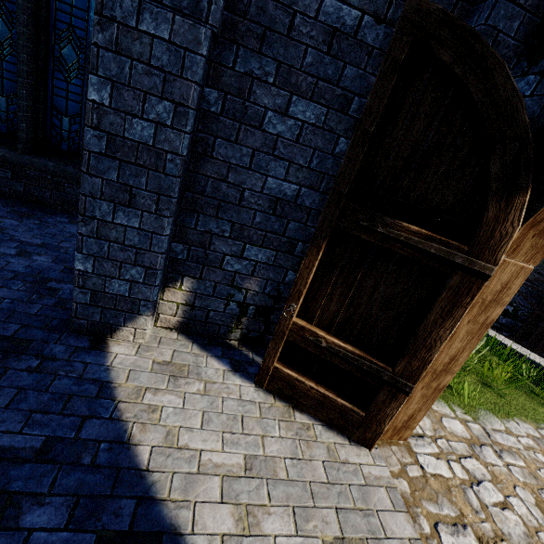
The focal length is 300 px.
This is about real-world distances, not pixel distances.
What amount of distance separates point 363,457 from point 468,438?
1701mm

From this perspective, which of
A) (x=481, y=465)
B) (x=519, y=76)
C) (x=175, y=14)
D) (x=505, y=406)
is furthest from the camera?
(x=505, y=406)

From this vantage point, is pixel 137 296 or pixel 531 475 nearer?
pixel 137 296

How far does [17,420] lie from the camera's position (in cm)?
220

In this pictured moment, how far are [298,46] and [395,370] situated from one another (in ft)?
9.65

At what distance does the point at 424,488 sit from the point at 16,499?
327cm

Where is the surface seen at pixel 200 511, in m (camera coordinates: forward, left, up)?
(2.09, 0.51, -1.66)

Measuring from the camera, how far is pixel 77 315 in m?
3.02

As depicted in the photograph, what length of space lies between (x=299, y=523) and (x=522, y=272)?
264 centimetres

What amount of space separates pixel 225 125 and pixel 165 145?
603mm

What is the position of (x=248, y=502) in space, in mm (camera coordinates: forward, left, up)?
(2245, 180, -1717)

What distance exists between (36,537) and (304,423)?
84.9 inches

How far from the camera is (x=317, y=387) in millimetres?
3019

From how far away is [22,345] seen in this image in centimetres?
276

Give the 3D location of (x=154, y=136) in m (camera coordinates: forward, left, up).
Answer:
(2.40, 0.97, 1.12)

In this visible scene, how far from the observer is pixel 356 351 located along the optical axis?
9.10 ft

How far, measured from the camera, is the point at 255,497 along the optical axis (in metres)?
2.30

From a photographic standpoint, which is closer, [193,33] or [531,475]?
[193,33]

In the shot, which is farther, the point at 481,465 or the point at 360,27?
the point at 481,465

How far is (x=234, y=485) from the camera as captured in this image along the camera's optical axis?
7.59 feet

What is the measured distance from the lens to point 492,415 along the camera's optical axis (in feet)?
14.3

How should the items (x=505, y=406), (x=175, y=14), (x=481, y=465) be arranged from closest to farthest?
(x=175, y=14)
(x=481, y=465)
(x=505, y=406)

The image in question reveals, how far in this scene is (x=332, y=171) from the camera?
3.04 m
